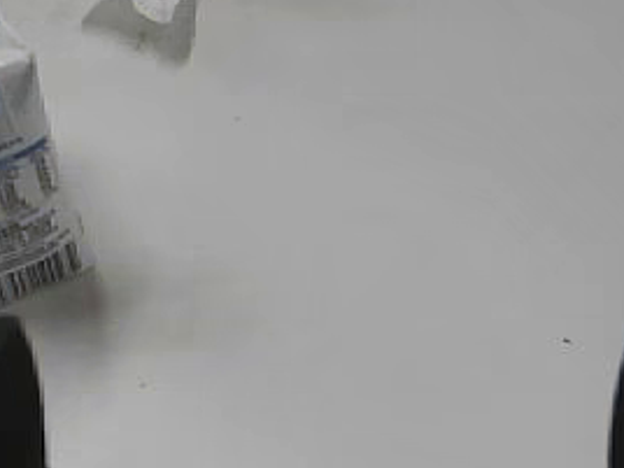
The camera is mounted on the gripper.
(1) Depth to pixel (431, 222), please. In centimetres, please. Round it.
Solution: Estimated at 40 cm.
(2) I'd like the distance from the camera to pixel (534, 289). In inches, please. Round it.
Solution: Depth: 15 in.
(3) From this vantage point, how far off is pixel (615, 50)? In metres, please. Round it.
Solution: Close to 0.45 m.
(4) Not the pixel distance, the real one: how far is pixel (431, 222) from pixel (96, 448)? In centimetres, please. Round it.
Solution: I'd say 13 cm.
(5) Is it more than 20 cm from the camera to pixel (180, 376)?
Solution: yep
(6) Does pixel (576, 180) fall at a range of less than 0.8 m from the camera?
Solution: yep
